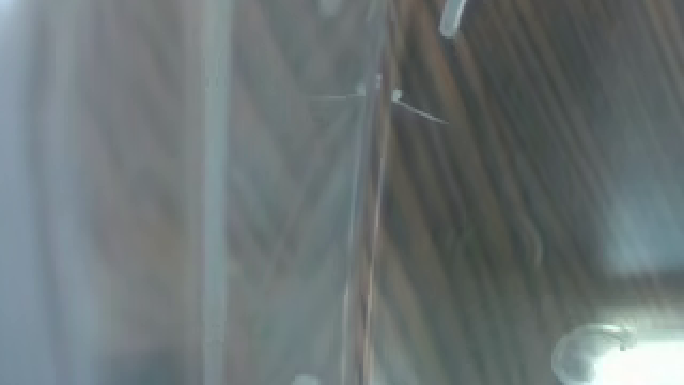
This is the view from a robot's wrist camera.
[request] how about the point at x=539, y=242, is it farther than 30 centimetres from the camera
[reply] No.
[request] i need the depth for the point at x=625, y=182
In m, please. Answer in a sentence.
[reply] The camera sees the point at x=625, y=182 at a depth of 0.137 metres.
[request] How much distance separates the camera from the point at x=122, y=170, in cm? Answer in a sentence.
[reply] The estimated depth of the point at x=122, y=170 from the camera is 14.6 centimetres.
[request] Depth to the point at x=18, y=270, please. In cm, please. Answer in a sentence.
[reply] The camera is separated from the point at x=18, y=270 by 16.1 centimetres.
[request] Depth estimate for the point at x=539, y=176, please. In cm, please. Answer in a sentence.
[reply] The range from the camera to the point at x=539, y=176 is 13.8 centimetres.
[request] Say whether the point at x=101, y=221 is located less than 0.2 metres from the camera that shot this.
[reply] Yes.
